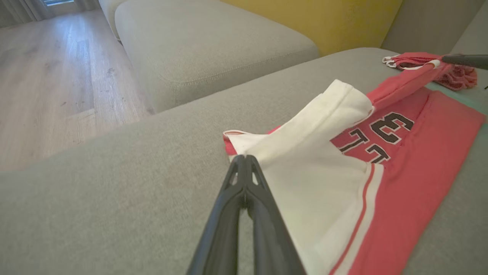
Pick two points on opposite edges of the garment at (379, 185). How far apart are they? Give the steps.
Physical span ≈ 16.3 cm
Edges: (331, 83), (410, 251)
Span in the image = sqrt((410 - 331)^2 + (251 - 83)^2) = 186 px
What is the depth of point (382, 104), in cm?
25.9
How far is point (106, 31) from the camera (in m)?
1.73
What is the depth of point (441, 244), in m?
0.17
